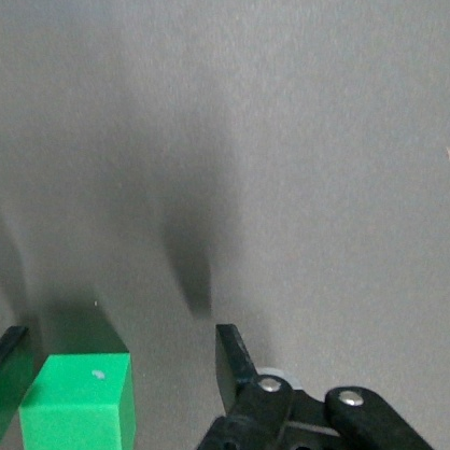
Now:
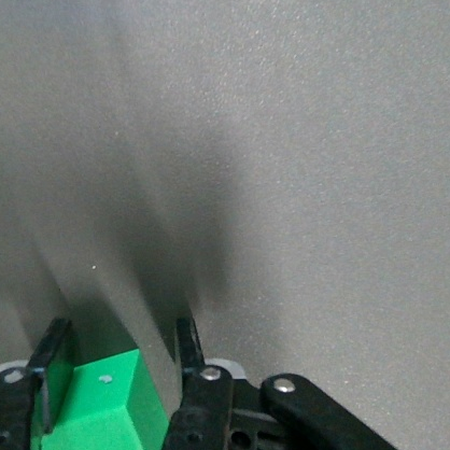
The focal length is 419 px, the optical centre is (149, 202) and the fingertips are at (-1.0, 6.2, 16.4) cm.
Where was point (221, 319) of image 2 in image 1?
[207, 317]
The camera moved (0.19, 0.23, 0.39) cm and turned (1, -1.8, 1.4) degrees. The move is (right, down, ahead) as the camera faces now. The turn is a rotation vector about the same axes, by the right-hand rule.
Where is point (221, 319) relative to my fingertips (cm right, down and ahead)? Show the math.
Same point in image 1: (207, 317)
Lens distortion: small
With the camera's turn undone = (207, 317) rotated by (-1, 1.8, -1.4) degrees = (224, 324)
Parallax in y = 324 - 319 = 5 px, too small to triangulate
Depth by eye ≈ 15.3 cm
Right of the camera = (x - centre x) * depth / focal length = (221 - 149) * 15.3 / 419 = 2.6 cm
Down from the camera = (y - centre y) * depth / focal length = (319 - 202) * 15.3 / 419 = 4.3 cm
Offset = (right, down, depth) - fingertips = (2.6, 4.3, 15.3) - (-1.0, 6.2, 16.4) = (3.6, -1.9, -1.1) cm
Between the fingers? no
